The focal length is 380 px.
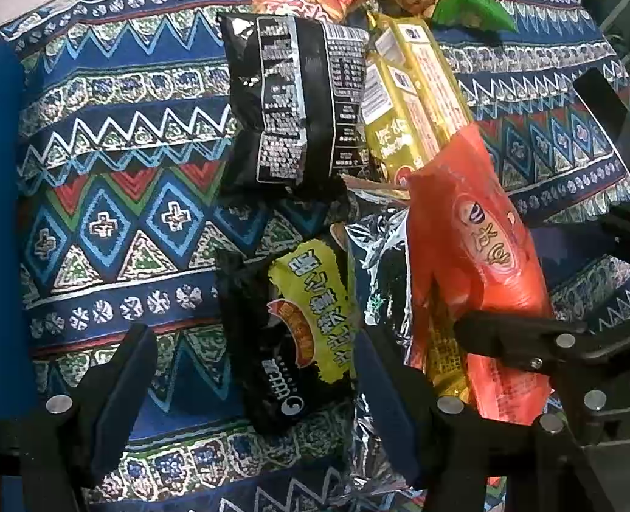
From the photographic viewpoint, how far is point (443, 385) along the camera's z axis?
15.6 cm

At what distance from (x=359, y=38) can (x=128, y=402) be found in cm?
19.2

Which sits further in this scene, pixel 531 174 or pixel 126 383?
pixel 531 174

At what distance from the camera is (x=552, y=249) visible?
173 mm

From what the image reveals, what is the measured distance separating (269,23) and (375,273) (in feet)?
0.44

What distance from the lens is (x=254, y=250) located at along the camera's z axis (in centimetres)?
18.8

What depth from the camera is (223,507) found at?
14.4 cm

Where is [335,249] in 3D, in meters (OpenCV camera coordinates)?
(0.009, -0.003, 0.161)

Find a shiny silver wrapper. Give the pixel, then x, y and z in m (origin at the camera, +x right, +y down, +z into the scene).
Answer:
[380, 273], at (0.025, 0.007, 0.139)

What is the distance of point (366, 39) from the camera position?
177 millimetres

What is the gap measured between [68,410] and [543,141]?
1.148ft

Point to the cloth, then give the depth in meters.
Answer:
[128, 164], 0.173 meters

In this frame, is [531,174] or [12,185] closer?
[12,185]

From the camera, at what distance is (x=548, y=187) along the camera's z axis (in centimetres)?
25.3

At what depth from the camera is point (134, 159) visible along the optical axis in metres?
0.18

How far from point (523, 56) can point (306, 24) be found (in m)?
0.25

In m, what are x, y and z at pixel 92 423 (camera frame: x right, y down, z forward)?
(-0.046, 0.037, 0.064)

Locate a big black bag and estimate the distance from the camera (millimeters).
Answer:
(295,109), 172 millimeters

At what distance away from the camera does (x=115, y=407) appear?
0.240 feet

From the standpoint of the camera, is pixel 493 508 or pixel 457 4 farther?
pixel 457 4
